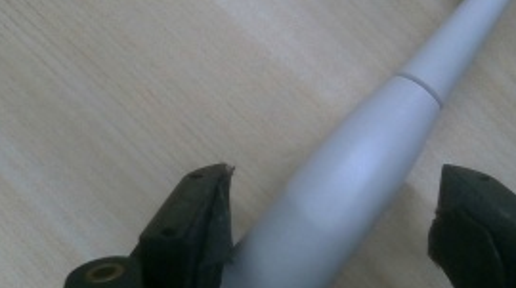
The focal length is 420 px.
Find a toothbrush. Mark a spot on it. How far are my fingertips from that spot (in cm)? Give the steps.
Where the fingertips would meet: pixel (328, 190), depth: about 11.2 cm
Toothbrush: pixel (297, 246), depth: about 10.6 cm
Forward = object depth - fingertip depth = 10.6 - 11.2 = -0.6 cm
Right of the fingertips: about -0.8 cm
Down from the fingertips: about 1.4 cm
Distance = sqrt(forward^2 + right^2 + down^2) = sqrt((-0.6)^2 + (-0.8)^2 + 1.4^2) = 1.7 cm
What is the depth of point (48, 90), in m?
0.126
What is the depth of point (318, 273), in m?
0.107
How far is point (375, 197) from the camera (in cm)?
11.0
